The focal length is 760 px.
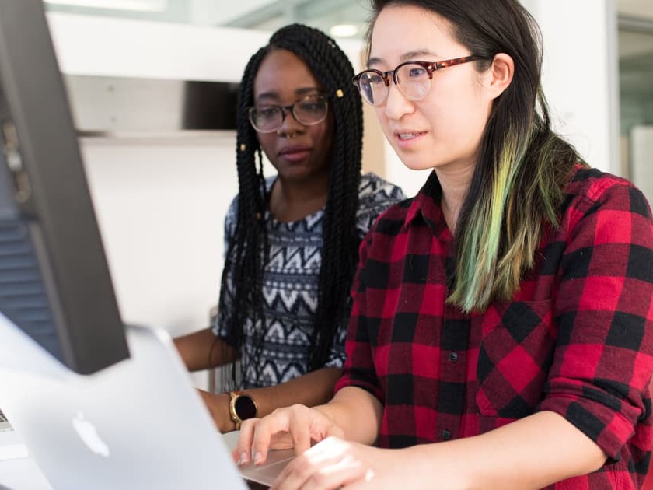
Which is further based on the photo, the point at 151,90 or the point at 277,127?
the point at 151,90

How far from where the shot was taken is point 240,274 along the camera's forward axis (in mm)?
1626

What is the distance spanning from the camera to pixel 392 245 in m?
1.23

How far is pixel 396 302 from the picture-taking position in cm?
118

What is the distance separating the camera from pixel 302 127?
153 centimetres

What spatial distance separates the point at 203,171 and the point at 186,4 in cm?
72

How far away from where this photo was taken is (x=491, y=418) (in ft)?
3.29

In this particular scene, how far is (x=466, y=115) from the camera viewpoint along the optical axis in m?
1.03

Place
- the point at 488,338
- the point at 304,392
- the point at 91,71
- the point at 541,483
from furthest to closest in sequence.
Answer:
1. the point at 91,71
2. the point at 304,392
3. the point at 488,338
4. the point at 541,483

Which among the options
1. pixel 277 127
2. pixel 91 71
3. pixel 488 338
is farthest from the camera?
pixel 91 71

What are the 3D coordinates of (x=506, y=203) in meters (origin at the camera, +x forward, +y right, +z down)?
(1.02, 0.24, -0.06)

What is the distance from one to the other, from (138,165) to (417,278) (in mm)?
1130

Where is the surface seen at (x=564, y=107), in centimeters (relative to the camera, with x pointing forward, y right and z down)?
(304, 94, -54)

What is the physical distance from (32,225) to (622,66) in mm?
3861

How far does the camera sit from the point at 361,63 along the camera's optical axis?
2114 millimetres

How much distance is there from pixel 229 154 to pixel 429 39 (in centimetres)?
122

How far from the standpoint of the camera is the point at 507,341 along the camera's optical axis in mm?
994

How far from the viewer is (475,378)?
104 centimetres

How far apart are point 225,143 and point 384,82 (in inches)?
45.7

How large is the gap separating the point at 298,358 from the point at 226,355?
247mm

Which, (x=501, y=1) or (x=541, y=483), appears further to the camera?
(x=501, y=1)

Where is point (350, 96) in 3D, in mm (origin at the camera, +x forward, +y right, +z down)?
(1561, 50, -306)
